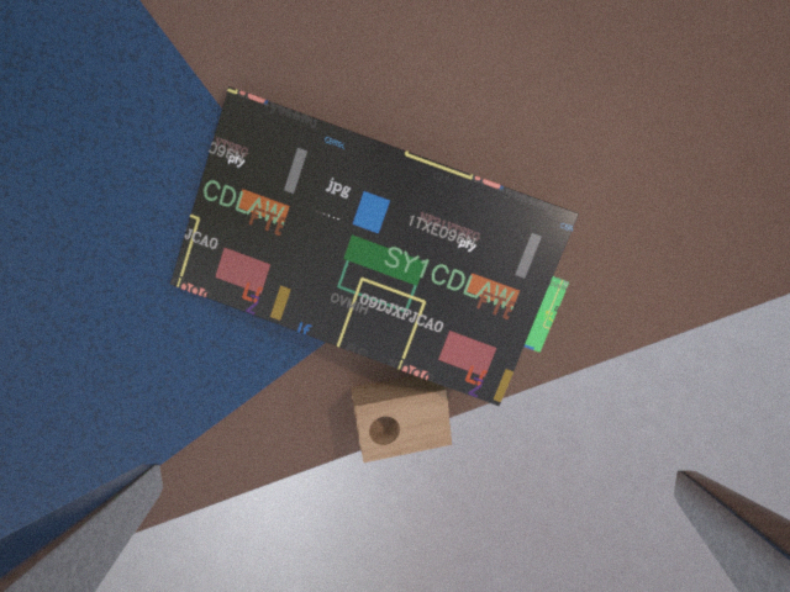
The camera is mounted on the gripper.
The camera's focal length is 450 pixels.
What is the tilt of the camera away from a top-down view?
15°
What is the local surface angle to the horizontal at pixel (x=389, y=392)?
90°
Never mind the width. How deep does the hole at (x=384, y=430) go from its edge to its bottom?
18 millimetres
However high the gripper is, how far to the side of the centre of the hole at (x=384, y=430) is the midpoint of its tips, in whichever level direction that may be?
90 millimetres
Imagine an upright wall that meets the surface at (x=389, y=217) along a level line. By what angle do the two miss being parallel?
76°
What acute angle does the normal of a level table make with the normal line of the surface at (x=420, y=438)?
0°
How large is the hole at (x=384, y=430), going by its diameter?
20 millimetres
